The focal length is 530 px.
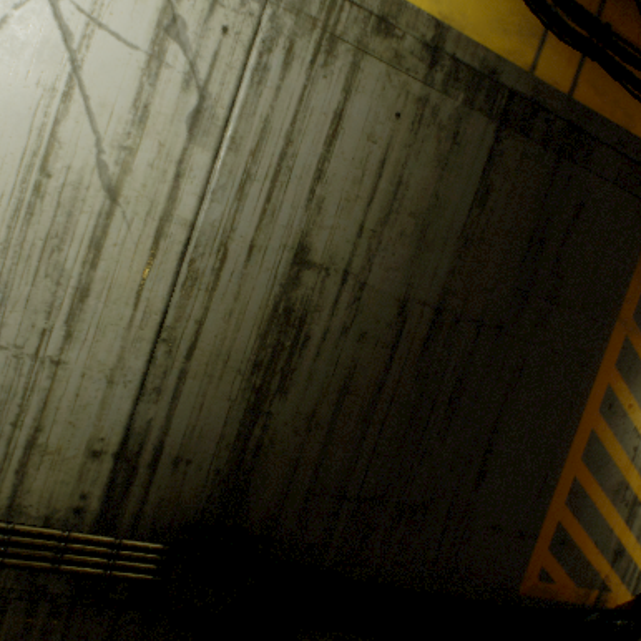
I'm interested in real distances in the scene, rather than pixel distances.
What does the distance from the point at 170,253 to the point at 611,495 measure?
15.9 ft

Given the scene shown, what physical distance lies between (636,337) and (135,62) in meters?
4.92

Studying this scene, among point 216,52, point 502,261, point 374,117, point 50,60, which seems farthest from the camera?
point 502,261

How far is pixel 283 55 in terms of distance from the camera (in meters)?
3.77

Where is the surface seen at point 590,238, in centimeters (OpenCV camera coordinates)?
(245, -74, 474)

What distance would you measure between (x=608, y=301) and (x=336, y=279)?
107 inches

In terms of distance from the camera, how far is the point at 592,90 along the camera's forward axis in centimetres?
453

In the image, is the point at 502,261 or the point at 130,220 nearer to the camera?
the point at 130,220

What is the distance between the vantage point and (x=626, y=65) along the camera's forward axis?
15.1 feet

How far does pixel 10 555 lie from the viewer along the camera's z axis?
369cm

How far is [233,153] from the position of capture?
3.77 meters

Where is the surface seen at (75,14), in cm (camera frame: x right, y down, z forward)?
(-152, -190, 339)

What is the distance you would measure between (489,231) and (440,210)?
49 cm

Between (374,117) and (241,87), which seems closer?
(241,87)

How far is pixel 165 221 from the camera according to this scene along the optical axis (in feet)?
12.2

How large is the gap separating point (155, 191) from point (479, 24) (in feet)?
9.25

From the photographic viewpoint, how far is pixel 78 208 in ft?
11.6

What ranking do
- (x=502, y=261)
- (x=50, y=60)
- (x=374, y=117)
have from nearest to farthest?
1. (x=50, y=60)
2. (x=374, y=117)
3. (x=502, y=261)

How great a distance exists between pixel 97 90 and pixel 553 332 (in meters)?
4.11

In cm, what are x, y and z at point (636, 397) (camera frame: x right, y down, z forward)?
(316, 78, 518)

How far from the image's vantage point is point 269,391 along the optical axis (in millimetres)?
4085

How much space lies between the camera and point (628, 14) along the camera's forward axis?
14.9ft
